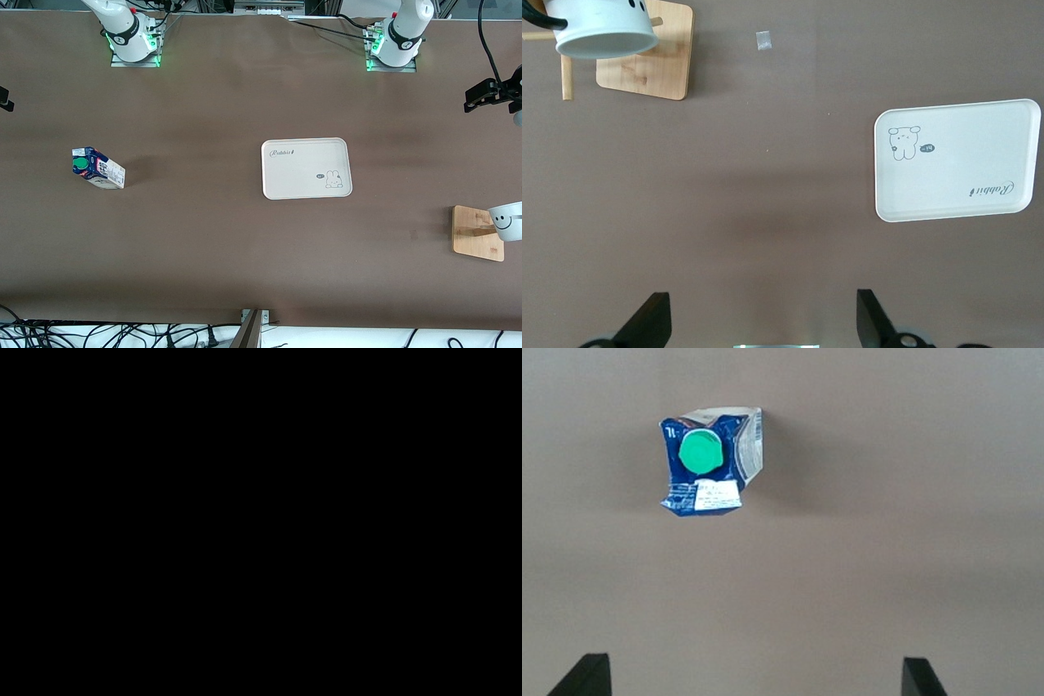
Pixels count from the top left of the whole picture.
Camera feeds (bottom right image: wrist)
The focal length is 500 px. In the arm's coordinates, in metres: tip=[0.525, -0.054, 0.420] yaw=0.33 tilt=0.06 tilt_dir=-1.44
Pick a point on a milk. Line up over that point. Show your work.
Milk: pixel (709, 461)
Spot straight below the gripper: (785, 476)
Error right in the picture: about -0.053 m
Error up in the picture: about 0.043 m
Picture right, in the arm's axes = (cos(yaw), sin(yaw)) = (cos(0.33), sin(0.33)) = (0.946, 0.324)
Picture up, in the arm's axes = (-sin(yaw), cos(yaw)) = (-0.324, 0.946)
Move = error right * picture right + error up * picture up = -0.053 * (0.946, 0.324) + 0.043 * (-0.324, 0.946) = (-0.064, 0.024) m
Target = tip + move = (0.525, -0.054) + (-0.064, 0.024) = (0.461, -0.030) m
Distance to move = sqrt((-0.064)^2 + 0.024^2) = 0.068 m
Lined up to begin with (within 0.02 m)? 0.068 >= 0.02, so no
